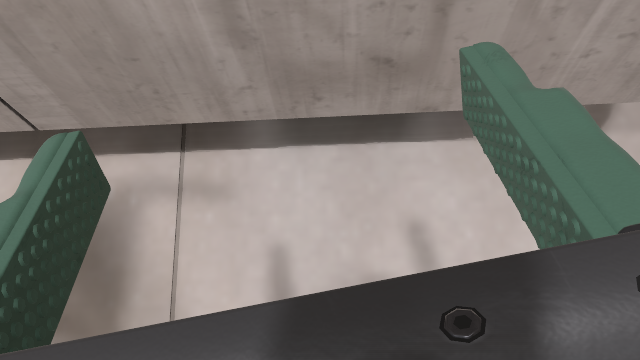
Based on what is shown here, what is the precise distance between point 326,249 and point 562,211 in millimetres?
457

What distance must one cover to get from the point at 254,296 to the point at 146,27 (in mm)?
278

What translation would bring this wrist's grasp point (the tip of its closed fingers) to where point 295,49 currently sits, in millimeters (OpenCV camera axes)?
(-4, -71, 223)

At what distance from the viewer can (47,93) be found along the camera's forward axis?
0.420m

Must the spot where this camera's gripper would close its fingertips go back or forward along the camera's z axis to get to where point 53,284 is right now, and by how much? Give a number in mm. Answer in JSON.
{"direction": "back", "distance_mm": 31}

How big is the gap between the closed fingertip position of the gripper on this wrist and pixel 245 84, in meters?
0.273

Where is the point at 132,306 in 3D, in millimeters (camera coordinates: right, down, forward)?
(-177, 119, 535)

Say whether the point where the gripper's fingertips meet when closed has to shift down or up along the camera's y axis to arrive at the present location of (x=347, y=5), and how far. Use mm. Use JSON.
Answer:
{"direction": "up", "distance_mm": 87}

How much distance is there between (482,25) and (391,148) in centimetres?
23.4

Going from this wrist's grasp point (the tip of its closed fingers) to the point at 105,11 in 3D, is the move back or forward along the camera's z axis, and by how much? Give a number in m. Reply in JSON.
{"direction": "forward", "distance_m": 0.181}

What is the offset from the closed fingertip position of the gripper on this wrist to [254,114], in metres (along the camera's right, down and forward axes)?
(-0.041, -0.037, 0.308)

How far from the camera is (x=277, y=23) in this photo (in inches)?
13.70

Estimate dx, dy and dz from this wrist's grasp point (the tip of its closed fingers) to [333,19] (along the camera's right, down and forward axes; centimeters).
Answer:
(2.0, -8.2, 19.4)

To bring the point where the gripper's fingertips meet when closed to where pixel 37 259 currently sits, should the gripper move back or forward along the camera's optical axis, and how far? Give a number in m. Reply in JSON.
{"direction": "back", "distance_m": 0.035}

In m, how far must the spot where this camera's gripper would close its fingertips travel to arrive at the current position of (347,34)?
0.225

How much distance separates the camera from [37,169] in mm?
134

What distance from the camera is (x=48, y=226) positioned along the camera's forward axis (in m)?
0.122

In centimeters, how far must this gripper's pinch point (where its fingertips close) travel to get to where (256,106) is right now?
30.1

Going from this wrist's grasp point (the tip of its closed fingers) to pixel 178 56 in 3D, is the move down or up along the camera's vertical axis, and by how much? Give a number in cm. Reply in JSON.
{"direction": "up", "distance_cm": 6.7}

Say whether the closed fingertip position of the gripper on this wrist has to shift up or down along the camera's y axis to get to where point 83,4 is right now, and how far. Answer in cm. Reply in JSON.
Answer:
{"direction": "up", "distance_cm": 8.5}
